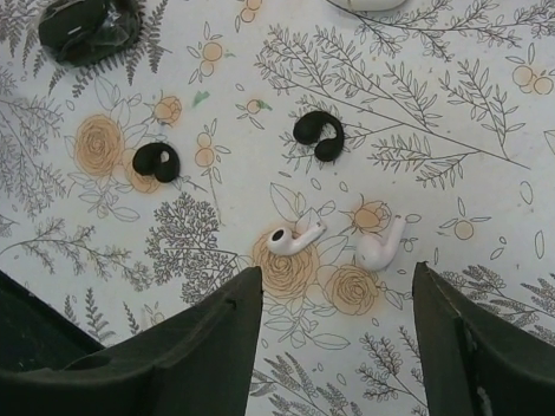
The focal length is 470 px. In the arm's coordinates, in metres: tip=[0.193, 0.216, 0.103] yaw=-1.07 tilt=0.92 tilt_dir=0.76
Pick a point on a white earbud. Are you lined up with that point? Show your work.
White earbud: at (373, 254)
Going straight down, the gripper lands at: (394, 258)
Offset right in the image: about -0.009 m
Offset up in the image: about 0.002 m
Image right, in the arm's axes = (cos(yaw), sin(yaw)) = (cos(-1.07), sin(-1.07)) = (0.480, -0.877)
Image up, in the arm's axes = (-sin(yaw), cos(yaw)) = (0.877, 0.480)
Move = offset right * image right + offset up * image up = -0.009 * (0.480, -0.877) + 0.002 * (0.877, 0.480) = (-0.003, 0.009) m
New position = tip + move = (0.193, 0.216) + (-0.003, 0.009) = (0.190, 0.225) m
Length of the move = sqrt((-0.003)^2 + 0.009^2) = 0.009 m
Lined up (within 0.02 m)? 0.009 < 0.02, so yes
